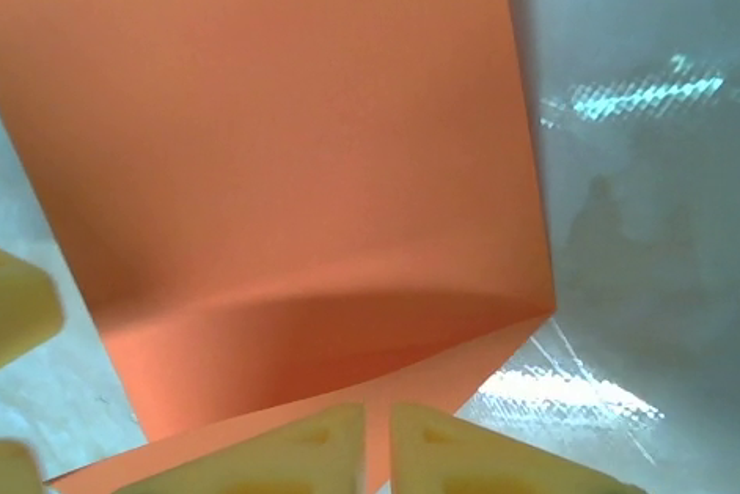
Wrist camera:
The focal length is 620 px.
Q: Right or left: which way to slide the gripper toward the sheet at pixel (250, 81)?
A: Left.
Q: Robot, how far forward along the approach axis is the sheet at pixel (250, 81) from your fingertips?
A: 52 millimetres.
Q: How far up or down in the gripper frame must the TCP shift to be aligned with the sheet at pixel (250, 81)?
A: 40 millimetres up.
